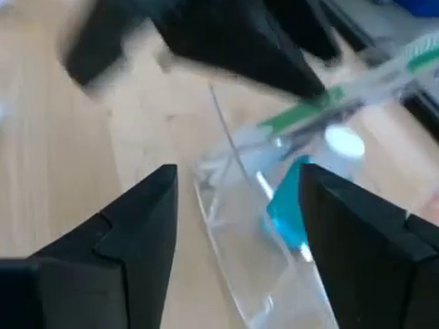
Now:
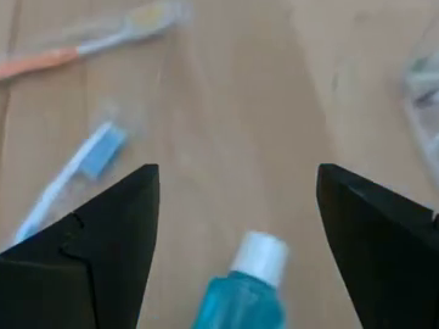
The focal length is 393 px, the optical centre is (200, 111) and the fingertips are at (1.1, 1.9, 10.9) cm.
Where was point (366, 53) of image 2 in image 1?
[166, 148]
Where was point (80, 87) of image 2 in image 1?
out of view
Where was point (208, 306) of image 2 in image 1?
out of view
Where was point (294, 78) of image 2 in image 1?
[100, 171]
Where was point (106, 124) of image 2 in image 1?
out of view
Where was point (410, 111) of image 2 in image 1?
[198, 195]
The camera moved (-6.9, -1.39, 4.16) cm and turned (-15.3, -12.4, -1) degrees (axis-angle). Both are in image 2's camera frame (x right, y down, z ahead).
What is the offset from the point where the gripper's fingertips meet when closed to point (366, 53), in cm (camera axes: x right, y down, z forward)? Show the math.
Match in image 1: (166, 148)
Lens distortion: small
Corrected for the turn = (166, 148) rotated by (15.3, 12.4, 1) degrees = (252, 42)
Shift in x = 252 - 366 = -114 px
Pixels from centre = 252 - 200 = 52 px
Depth = (focal length * move right - pixels from centre * move ahead) / shift = (393 * (-6.9) - 52 * 4.16) / (-114) = (-2711.7 - 216.32) / (-114) = -2928.02 / (-114) = 25.7 cm
Right of the camera = (x - centre x) * depth / focal length = (366 - 200) * 25.7 / 393 = 10.9 cm
Down from the camera = (y - centre y) * depth / focal length = (53 - 111) * 25.7 / 393 = -3.8 cm
Offset = (right, down, depth) - fingertips = (10.9, -3.8, 25.7) - (1.1, 1.9, 10.9) = (9.8, -5.7, 14.8) cm
Between the fingers? no
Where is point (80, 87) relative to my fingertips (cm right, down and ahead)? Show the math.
Match in image 1: out of view, so can't triangulate
Depth by eye ≈ 23.9 cm
Right of the camera = (x - centre x) * depth / focal length = (80 - 200) * 23.9 / 393 = -7.3 cm
Down from the camera = (y - centre y) * depth / focal length = (87 - 111) * 23.9 / 393 = -1.5 cm
Offset = (right, down, depth) - fingertips = (-7.3, -1.5, 23.9) - (1.1, 1.9, 10.9) = (-8.4, -3.4, 13.0) cm
Between the fingers? no
